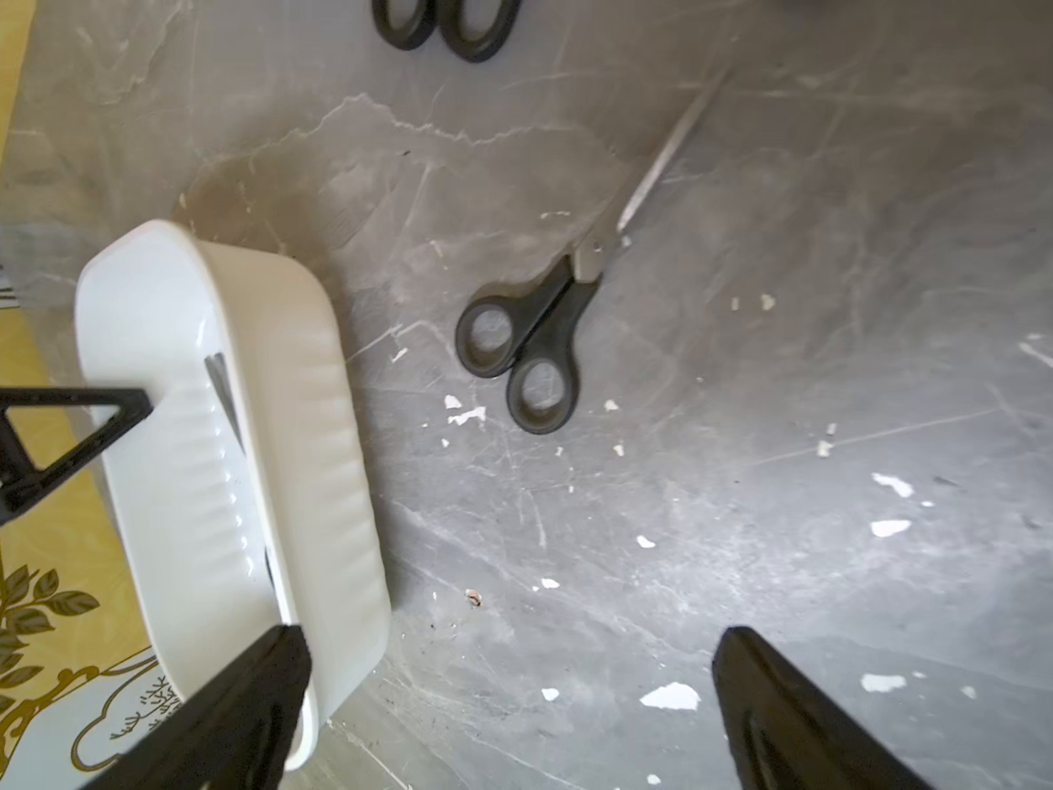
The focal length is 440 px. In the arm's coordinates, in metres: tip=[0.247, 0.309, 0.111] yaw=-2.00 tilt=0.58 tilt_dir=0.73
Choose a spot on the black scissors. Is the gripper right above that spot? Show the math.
Black scissors: at (482, 47)
Going straight down, the gripper lands at: (634, 472)
Offset right in the picture ≈ -0.069 m
Offset up in the picture ≈ 0.154 m
Picture right, in the arm's axes = (cos(yaw), sin(yaw)) = (cos(-2.00), sin(-2.00)) = (-0.416, -0.909)
Picture up, in the arm's axes = (-sin(yaw), cos(yaw)) = (0.909, -0.416)
Move = offset right × picture right + offset up × picture up = -0.069 × (-0.416, -0.909) + 0.154 × (0.909, -0.416) = (0.169, -0.001) m
Goal = tip + move = (0.247, 0.309) + (0.169, -0.001) = (0.416, 0.308) m
Distance to move = √(0.169² + (-0.001)²) = 0.169 m
Lined up (within 0.02 m)? 0.169 ≥ 0.02, so no
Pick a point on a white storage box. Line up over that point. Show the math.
White storage box: at (227, 514)
Going straight down, the gripper lands at: (634, 472)
Offset right in the picture ≈ -0.283 m
Offset up in the picture ≈ -0.086 m
Picture right, in the arm's axes = (cos(yaw), sin(yaw)) = (cos(-2.00), sin(-2.00)) = (-0.416, -0.909)
Picture up, in the arm's axes = (-sin(yaw), cos(yaw)) = (0.909, -0.416)
Move = offset right × picture right + offset up × picture up = -0.283 × (-0.416, -0.909) + (-0.086) × (0.909, -0.416) = (0.040, 0.293) m
Goal = tip + move = (0.247, 0.309) + (0.040, 0.293) = (0.287, 0.602) m
Distance to move = √(0.040² + 0.293²) = 0.296 m
Lined up to begin with (within 0.02 m)? 0.296 ≥ 0.02, so no
